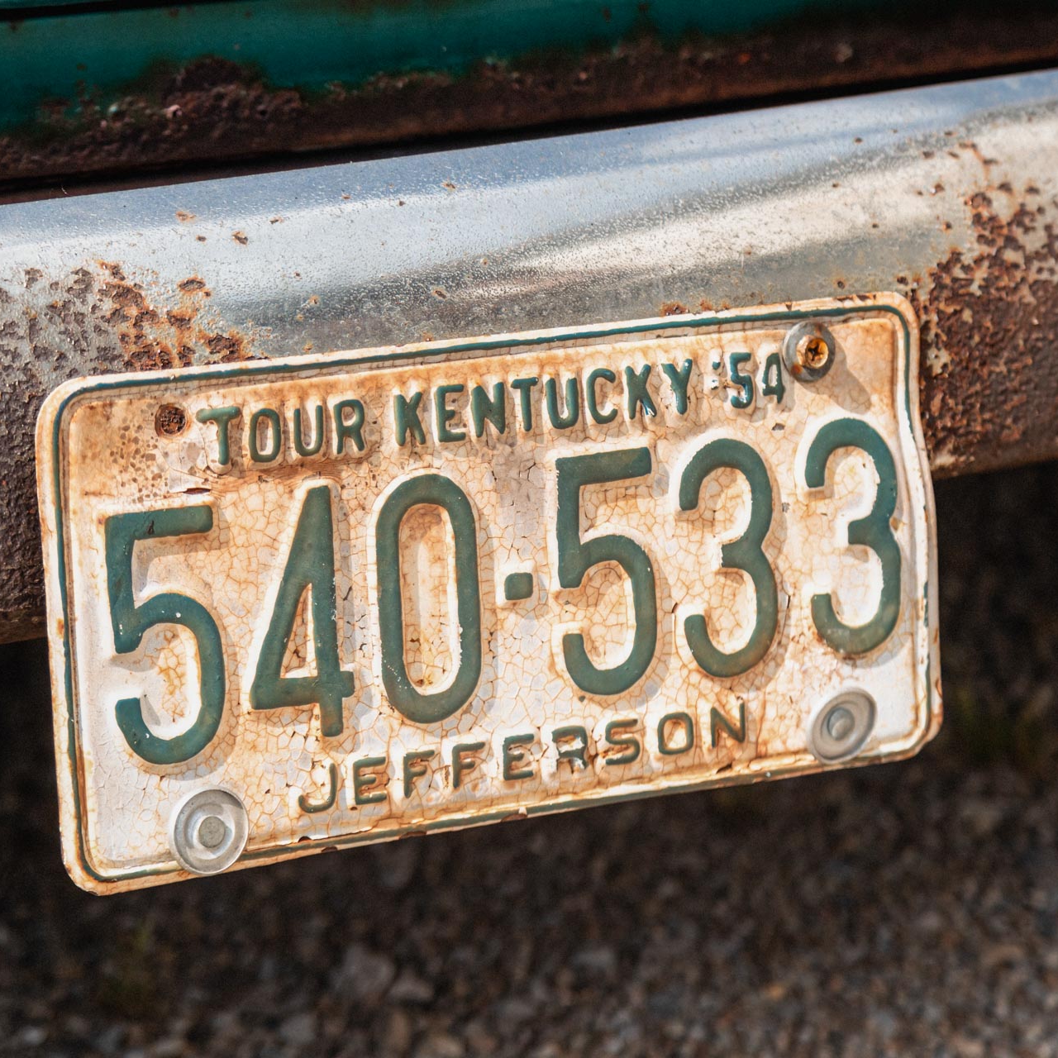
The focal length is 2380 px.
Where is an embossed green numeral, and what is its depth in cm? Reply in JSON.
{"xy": [164, 613], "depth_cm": 75.4}
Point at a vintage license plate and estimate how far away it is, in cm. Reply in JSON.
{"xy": [478, 579], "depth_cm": 77.6}
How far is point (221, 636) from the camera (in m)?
0.76
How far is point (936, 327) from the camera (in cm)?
82.4
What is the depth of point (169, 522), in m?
0.75
